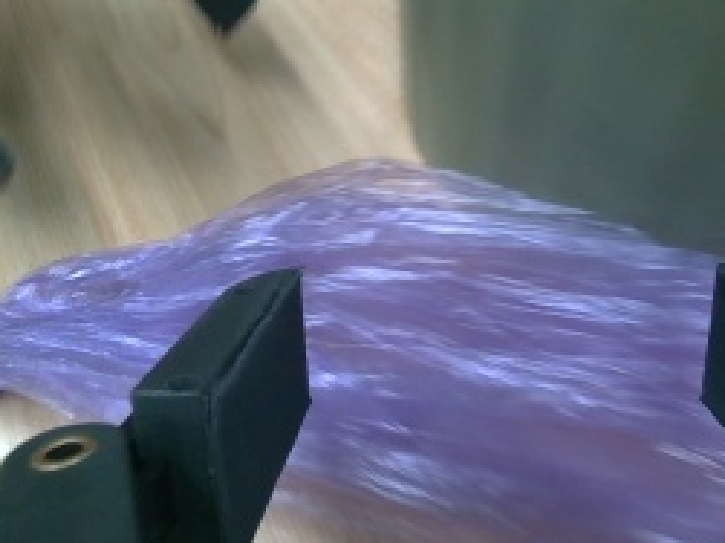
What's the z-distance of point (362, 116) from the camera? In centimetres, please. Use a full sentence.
The camera is separated from point (362, 116) by 20.1 centimetres.
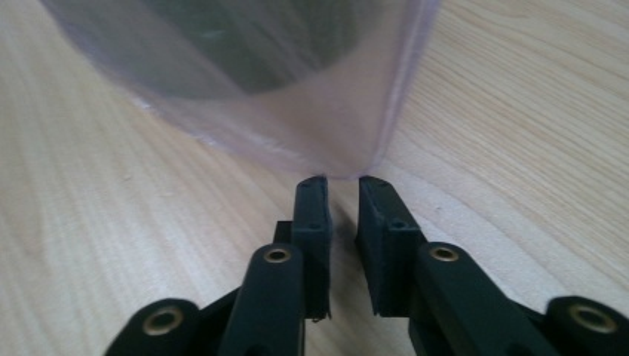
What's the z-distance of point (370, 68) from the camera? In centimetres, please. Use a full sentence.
The camera is separated from point (370, 68) by 14.1 centimetres.
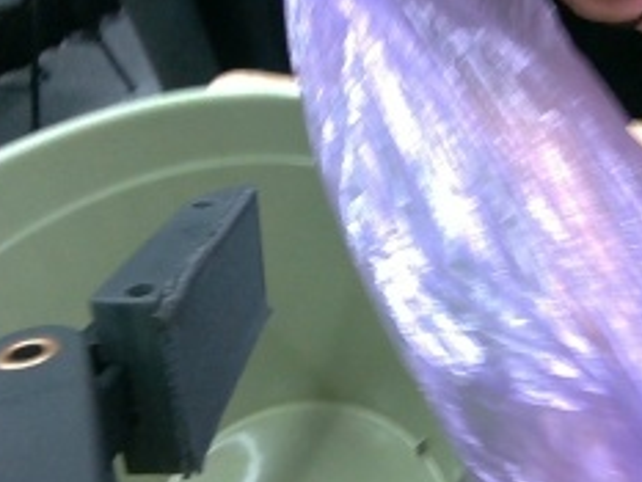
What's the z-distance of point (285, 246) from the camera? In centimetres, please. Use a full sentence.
The camera is separated from point (285, 246) by 29.1 centimetres.
